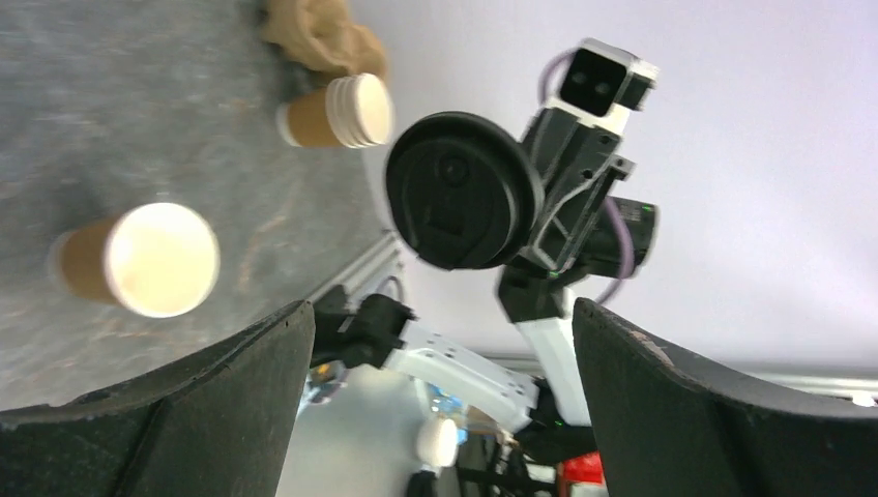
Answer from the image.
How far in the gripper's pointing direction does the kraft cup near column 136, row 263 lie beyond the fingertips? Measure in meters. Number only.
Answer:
0.117
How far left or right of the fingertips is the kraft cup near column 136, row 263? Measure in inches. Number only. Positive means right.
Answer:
-8.7
